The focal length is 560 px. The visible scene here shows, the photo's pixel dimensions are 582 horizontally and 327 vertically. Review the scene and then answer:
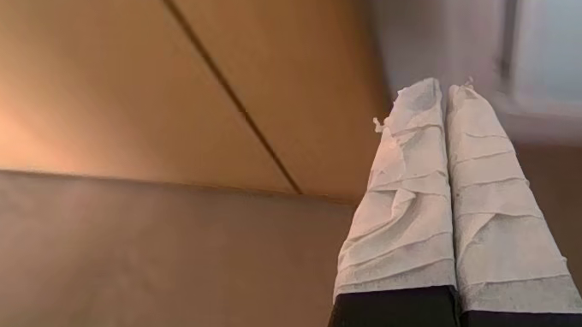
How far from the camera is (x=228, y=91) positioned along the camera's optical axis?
1.965 ft

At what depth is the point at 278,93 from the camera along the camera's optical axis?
0.579 metres

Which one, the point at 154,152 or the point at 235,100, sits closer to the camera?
the point at 235,100

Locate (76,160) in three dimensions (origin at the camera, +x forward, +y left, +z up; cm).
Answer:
(89.7, 31.5, 0.7)

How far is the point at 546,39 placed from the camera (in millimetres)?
627

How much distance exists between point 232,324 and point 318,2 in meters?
0.516

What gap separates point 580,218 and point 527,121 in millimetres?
157

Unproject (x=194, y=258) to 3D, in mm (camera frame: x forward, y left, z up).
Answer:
(864, 136, -138)

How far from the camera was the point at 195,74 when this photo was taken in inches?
22.86

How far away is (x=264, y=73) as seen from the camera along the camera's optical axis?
1.806ft

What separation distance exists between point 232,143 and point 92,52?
0.198m

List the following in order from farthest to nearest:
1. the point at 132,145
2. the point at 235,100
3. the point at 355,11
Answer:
the point at 132,145, the point at 235,100, the point at 355,11

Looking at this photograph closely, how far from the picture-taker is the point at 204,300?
0.830m

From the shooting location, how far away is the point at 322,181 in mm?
777

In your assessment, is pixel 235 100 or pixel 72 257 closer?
pixel 235 100

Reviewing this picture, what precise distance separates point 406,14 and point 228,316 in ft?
1.579

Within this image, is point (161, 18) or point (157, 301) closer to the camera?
point (161, 18)

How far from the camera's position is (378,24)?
61.6 cm

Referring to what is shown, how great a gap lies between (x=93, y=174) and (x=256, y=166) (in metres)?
0.310

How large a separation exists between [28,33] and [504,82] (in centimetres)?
56.7

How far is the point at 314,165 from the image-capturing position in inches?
28.63

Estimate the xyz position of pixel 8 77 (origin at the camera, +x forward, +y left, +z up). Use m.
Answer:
(0.684, 0.314, 0.100)

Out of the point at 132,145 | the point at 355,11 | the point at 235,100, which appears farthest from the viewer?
the point at 132,145
